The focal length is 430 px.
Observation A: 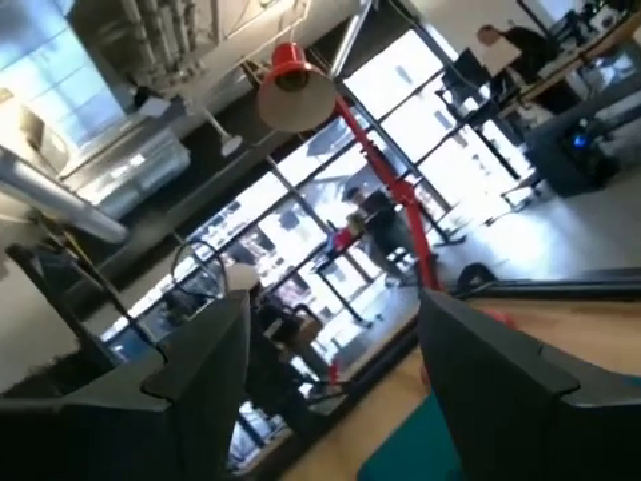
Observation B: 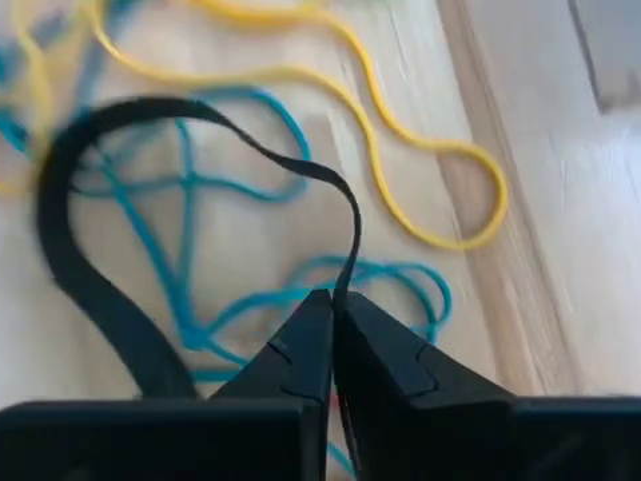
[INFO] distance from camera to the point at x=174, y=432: 0.1 ft
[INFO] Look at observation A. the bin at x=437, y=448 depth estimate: 1.5 ft
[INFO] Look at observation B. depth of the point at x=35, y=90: 0.4 ft
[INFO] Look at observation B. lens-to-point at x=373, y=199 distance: 0.5 ft
